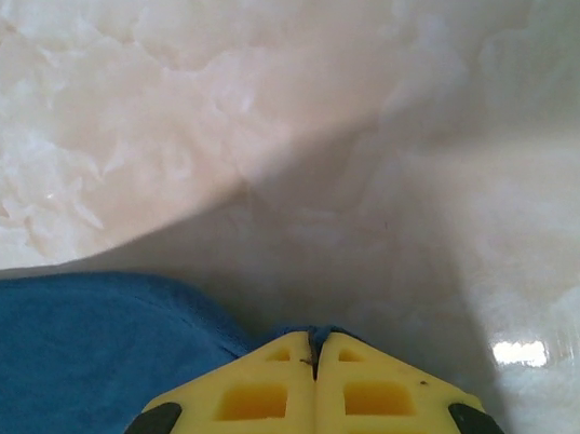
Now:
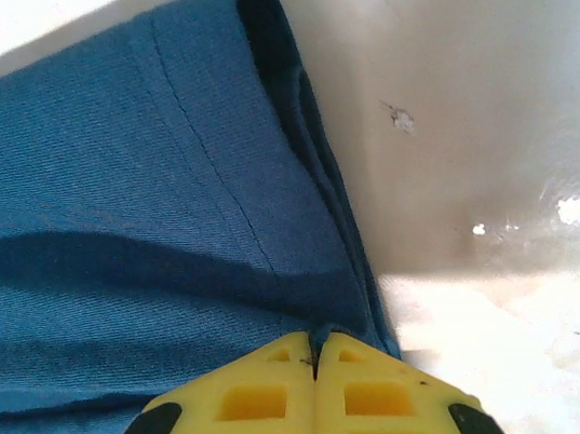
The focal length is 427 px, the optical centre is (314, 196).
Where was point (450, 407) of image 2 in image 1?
on the gripper
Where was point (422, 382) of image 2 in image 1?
on the gripper
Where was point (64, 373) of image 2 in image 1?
out of view
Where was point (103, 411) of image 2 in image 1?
out of view
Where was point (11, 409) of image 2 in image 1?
out of view
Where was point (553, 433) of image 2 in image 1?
out of view
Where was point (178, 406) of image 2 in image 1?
on the gripper
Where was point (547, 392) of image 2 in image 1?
out of view
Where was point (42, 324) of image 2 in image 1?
out of view
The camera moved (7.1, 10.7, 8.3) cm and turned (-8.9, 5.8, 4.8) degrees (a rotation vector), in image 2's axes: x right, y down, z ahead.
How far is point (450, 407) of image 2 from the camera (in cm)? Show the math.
Same point in image 1: it moves with the camera, so can't triangulate
Depth ≈ 6.2 cm
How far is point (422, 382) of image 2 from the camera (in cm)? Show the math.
Same point in image 1: it moves with the camera, so can't triangulate
Depth ≈ 7.0 cm
